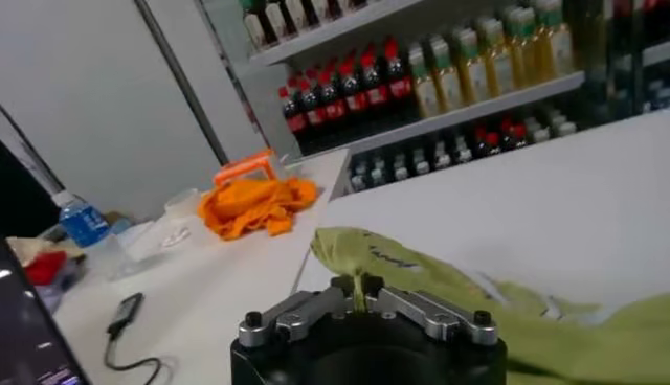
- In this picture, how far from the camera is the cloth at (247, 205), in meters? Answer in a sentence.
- Along the camera's viewing axis, the cloth at (247, 205) is 0.712 m out.
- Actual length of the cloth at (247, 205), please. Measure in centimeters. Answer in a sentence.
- The object referred to as the cloth at (247, 205) is roughly 23.6 cm long.
